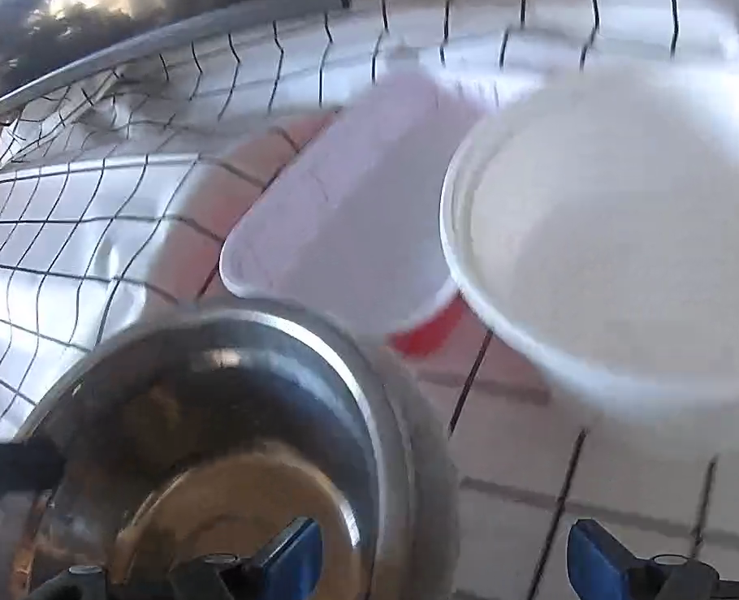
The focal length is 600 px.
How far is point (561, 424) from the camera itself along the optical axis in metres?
0.205

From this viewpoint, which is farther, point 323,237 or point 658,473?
point 323,237

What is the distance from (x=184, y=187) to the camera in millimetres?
314

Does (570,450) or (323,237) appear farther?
(323,237)

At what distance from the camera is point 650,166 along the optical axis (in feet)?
0.688

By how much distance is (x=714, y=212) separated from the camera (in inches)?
8.07

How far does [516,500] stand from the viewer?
7.58 inches

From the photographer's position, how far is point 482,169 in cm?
20.0

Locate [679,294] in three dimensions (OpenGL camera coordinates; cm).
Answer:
(12.1, 0.5, -21.7)

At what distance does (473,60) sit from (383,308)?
0.174 m

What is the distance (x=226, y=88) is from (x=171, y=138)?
0.134 meters

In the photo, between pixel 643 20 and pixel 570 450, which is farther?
pixel 643 20

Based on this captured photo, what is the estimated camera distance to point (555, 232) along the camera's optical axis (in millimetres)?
215

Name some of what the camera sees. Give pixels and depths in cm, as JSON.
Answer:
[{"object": "steel bowl", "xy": [241, 449], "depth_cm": 16.6}]

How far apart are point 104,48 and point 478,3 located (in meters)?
0.278

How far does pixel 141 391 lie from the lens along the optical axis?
166 mm

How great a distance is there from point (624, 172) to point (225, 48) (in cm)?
37.9

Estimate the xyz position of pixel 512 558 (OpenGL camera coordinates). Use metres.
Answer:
(0.045, -0.083, -0.180)
